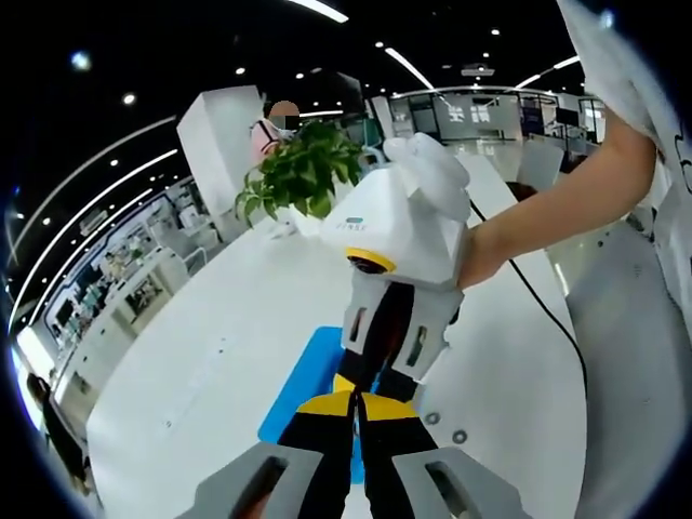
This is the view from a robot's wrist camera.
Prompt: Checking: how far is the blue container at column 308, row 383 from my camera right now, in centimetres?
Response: 26

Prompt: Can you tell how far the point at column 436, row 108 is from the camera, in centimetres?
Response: 435

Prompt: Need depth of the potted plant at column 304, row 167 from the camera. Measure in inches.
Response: 20

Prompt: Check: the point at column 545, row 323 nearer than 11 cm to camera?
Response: No.

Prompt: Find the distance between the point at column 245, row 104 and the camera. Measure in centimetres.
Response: 223

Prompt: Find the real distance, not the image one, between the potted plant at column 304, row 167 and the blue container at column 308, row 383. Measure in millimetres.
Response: 479

